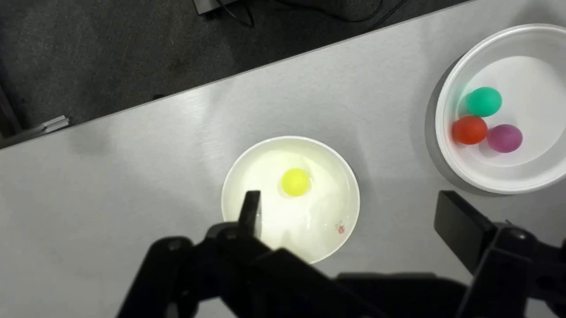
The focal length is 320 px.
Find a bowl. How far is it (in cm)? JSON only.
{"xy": [329, 176], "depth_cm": 45.8}
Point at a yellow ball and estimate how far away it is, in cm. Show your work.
Pixel: (295, 182)
Edges: (280, 182), (310, 182)
Span in the image = 310 − 280 = 30 px
Real span ≈ 4.1 cm
Depth = focal length × real span / span in the image = 320 × 4.1 / 30 = 43.7 cm
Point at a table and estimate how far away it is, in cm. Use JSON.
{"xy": [110, 199], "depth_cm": 49.7}
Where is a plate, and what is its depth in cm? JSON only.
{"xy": [533, 83], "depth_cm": 44.2}
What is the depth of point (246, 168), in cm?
44.1
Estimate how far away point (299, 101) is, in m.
0.457
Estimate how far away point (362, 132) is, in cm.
46.7
